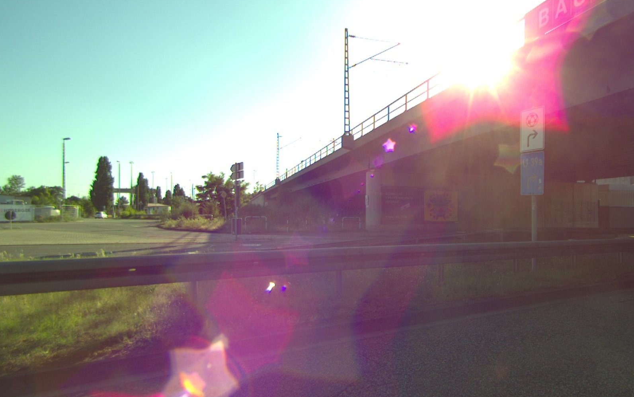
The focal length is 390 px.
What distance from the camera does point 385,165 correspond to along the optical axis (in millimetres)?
31319

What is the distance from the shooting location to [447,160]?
29152 millimetres

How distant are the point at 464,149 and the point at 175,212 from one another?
1036 inches

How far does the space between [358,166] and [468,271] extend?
2811cm

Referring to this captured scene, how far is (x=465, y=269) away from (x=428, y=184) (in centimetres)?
2468

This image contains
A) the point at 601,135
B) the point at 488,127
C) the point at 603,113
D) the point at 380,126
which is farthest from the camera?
the point at 380,126

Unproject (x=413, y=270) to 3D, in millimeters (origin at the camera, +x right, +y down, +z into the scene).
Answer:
(1909, 1358, 7621)

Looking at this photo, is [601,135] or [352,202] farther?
[352,202]

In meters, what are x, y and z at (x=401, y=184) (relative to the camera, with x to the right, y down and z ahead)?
(6.82, -1.05, 31.09)

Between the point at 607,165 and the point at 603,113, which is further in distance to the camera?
the point at 607,165

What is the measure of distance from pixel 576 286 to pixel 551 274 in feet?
1.61

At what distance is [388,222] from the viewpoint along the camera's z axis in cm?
3069

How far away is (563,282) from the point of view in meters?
6.90

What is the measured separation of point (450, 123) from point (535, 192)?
21.8 metres

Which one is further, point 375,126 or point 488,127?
point 375,126

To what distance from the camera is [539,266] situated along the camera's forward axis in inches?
340

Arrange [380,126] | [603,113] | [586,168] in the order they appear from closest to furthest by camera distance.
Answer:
[603,113] → [380,126] → [586,168]

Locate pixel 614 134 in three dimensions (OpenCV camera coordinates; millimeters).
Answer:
(14536, -2999, 18229)

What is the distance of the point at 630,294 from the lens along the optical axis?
650 centimetres

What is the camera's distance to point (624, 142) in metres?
19.9

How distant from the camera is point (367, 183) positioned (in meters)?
30.5

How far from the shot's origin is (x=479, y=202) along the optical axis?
34.1m

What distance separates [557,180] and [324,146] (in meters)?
23.7
